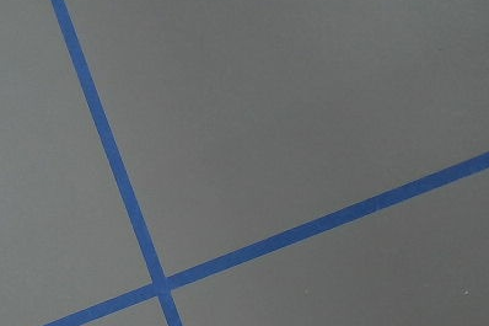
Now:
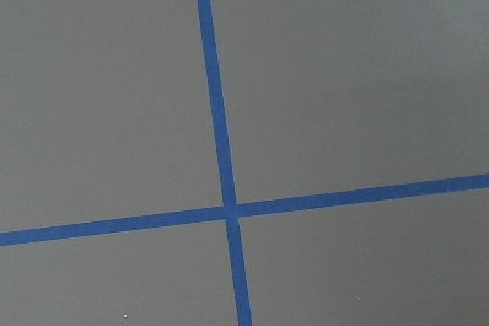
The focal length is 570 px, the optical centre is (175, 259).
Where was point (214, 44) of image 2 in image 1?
[108, 127]
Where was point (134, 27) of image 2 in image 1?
[31, 131]
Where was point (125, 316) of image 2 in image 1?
out of view
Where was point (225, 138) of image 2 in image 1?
[139, 216]
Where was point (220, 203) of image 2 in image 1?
[149, 281]
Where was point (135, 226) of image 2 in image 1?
[75, 324]
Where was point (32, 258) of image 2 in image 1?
out of view
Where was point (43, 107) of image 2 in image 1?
out of view
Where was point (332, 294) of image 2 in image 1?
out of view
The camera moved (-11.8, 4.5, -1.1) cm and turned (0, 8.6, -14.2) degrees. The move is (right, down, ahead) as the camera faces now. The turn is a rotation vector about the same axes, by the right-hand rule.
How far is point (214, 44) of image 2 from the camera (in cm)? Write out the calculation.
Match in image 1: (108, 127)
Lens distortion: small
Corrected for the turn = (108, 127) rotated by (0, -8.6, 14.2) degrees = (56, 100)
Parallax in x = 56 - 214 = -158 px
Pixels from centre = 56 - 175 = -119 px
Depth = (focal length * move right - pixels from centre * move ahead) / parallax = (570 * (-11.8) - (-119) * (-1.1)) / (-158) = (-6726 - 130.9) / (-158) = -6856.9 / (-158) = 43.4 cm
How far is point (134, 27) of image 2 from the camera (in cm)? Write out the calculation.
Match in image 1: (31, 131)
Lens distortion: small
Corrected for the turn = (31, 131) rotated by (0, -8.6, 14.2) degrees = (-25, 81)
Parallax in x = -25 - 134 = -159 px
Pixels from centre = -25 - 175 = -200 px
Depth = (focal length * move right - pixels from centre * move ahead) / parallax = (570 * (-11.8) - (-200) * (-1.1)) / (-159) = (-6726 - 220) / (-159) = -6946 / (-159) = 43.7 cm
